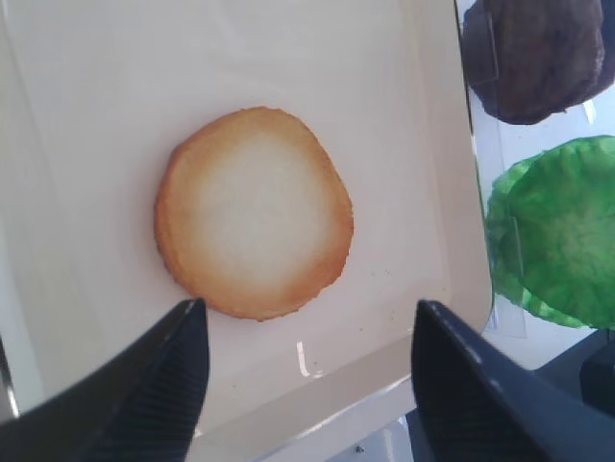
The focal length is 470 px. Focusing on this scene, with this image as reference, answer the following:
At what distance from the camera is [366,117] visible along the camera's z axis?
10.12 inches

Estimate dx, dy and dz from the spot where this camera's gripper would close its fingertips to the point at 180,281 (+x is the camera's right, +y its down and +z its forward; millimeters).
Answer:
(-54, 2, 75)

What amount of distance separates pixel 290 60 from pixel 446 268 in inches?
6.14

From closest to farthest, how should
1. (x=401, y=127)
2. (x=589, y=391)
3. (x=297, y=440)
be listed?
(x=297, y=440) < (x=401, y=127) < (x=589, y=391)

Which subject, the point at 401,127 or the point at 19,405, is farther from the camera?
the point at 401,127

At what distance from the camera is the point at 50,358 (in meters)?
0.18

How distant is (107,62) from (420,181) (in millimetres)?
177

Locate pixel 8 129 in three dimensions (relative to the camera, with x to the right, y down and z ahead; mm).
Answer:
(-106, -28, 167)

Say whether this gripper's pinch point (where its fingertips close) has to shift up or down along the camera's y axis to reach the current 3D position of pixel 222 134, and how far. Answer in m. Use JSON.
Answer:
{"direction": "up", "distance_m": 0.060}

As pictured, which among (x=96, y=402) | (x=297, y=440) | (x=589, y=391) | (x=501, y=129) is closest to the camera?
(x=96, y=402)

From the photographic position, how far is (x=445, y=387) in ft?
0.32

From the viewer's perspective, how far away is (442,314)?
0.11 m

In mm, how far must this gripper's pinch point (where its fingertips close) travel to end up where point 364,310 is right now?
142

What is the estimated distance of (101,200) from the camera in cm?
18.6

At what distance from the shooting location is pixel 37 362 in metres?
0.17

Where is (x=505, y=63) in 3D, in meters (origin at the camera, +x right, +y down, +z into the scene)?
(0.111, -0.082, 0.267)

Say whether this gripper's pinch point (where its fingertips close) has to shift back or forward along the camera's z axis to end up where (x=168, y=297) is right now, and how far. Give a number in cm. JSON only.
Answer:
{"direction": "forward", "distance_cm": 8.0}

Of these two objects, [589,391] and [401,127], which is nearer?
[401,127]

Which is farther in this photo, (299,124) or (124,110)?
(299,124)

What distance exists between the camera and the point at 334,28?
0.24 meters

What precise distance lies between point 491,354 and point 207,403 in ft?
0.51

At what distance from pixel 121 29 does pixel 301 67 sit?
0.276 feet

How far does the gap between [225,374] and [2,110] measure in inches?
5.43

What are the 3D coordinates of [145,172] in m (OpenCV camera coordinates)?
(-0.067, -0.015, 0.195)

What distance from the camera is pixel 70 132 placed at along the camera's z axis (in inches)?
7.10

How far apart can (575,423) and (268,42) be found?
200mm

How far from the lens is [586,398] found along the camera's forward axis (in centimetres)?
40.9
